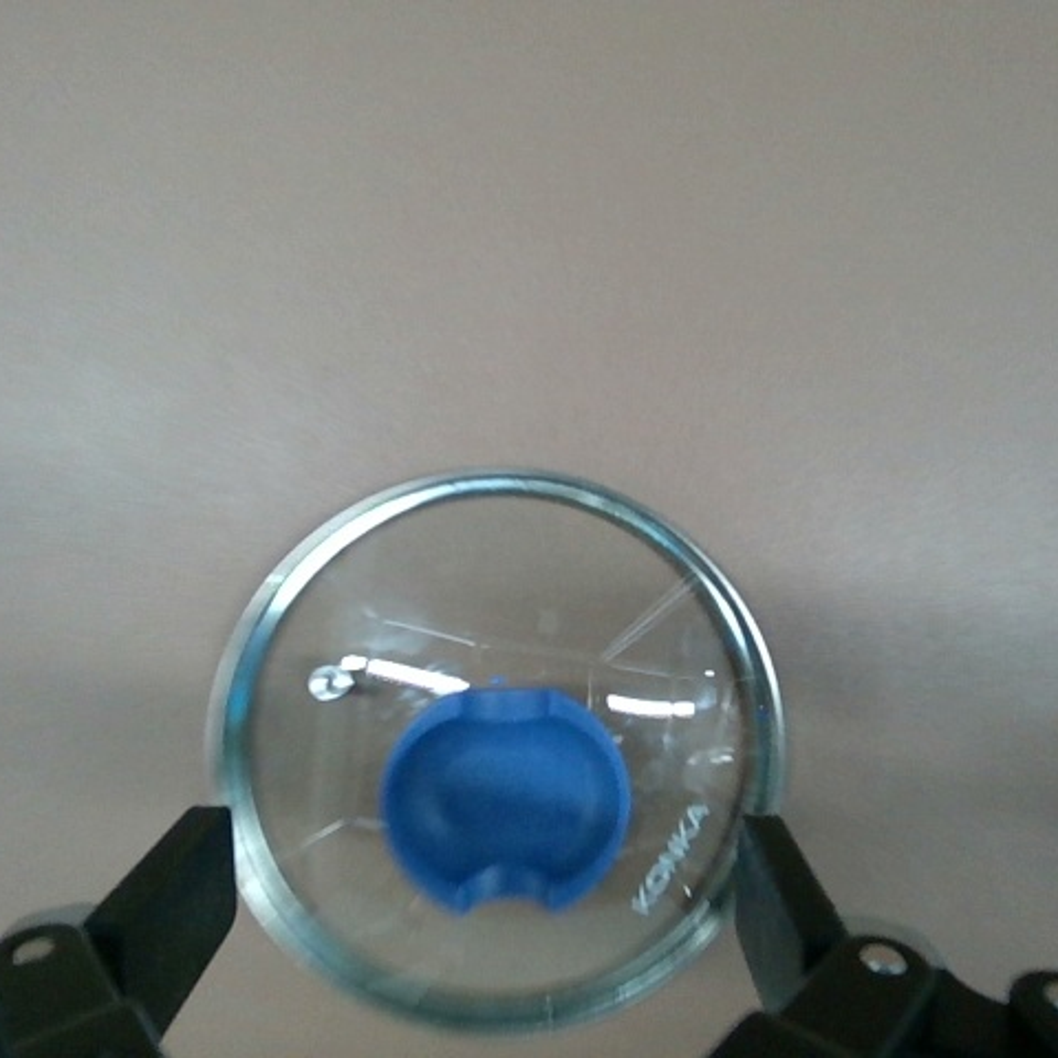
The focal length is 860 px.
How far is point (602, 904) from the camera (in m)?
0.269
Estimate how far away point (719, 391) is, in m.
0.270
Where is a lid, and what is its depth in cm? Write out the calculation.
Pixel: (514, 620)
Opposite edges: (210, 751), (783, 751)
Apparent size = 783 - 210 = 573 px
True size ≈ 17.9 cm
Distance from the camera = focal length × true size / apparent size = 860 × 17.9 / 573 = 26.9 cm
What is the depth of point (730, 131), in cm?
27.0
